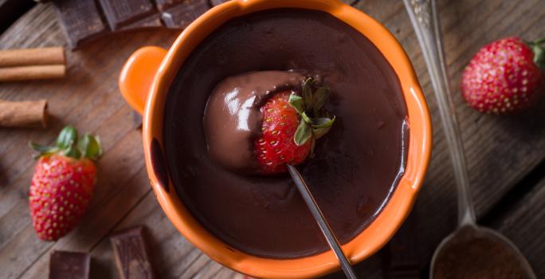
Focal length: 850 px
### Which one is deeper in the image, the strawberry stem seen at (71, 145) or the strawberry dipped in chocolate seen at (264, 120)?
The strawberry stem

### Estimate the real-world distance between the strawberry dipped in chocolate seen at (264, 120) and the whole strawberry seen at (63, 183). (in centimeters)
Around 10.1 centimeters

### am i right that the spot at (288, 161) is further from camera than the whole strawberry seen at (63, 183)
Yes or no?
No

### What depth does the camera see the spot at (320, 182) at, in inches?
Around 12.0 inches

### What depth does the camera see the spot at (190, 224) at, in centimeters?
Around 29.7 centimeters

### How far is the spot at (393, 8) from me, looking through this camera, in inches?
Around 14.2 inches

